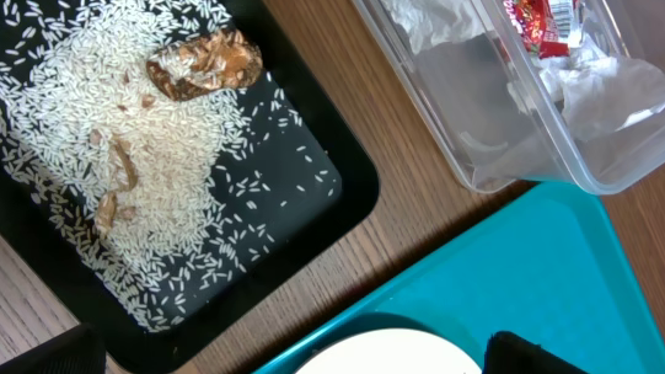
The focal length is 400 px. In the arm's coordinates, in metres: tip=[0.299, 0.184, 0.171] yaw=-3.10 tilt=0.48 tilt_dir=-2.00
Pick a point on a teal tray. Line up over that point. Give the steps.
Teal tray: pixel (531, 277)
Going straight down, the gripper lands at: (235, 247)
Offset right in the image ≈ 0.235 m
Offset up in the image ≈ -0.030 m
Image right, in the arm's axes = (cos(yaw), sin(yaw)) = (cos(-3.10), sin(-3.10)) = (-0.999, -0.042)
Image up, in the arm's axes = (-sin(yaw), cos(yaw)) = (0.042, -0.999)
Move = offset right * image right + offset up * image up = 0.235 * (-0.999, -0.042) + (-0.030) * (0.042, -0.999) = (-0.236, 0.020) m
New position = tip + move = (0.299, 0.184) + (-0.236, 0.020) = (0.063, 0.204) m
Distance to move = sqrt((-0.236)^2 + 0.020^2) = 0.237 m
Already lined up (within 0.02 m)? 0.237 >= 0.02, so no
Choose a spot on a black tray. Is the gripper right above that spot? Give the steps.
Black tray: pixel (151, 353)
Going straight down, the gripper lands at: (235, 247)
Offset right in the image ≈ -0.052 m
Offset up in the image ≈ -0.062 m
Image right, in the arm's axes = (cos(yaw), sin(yaw)) = (cos(-3.10), sin(-3.10)) = (-0.999, -0.042)
Image up, in the arm's axes = (-sin(yaw), cos(yaw)) = (0.042, -0.999)
Move = offset right * image right + offset up * image up = -0.052 * (-0.999, -0.042) + (-0.062) * (0.042, -0.999) = (0.049, 0.064) m
New position = tip + move = (0.299, 0.184) + (0.049, 0.064) = (0.348, 0.248) m
Distance to move = sqrt(0.049^2 + 0.064^2) = 0.081 m
Lined up (within 0.02 m)? 0.081 >= 0.02, so no
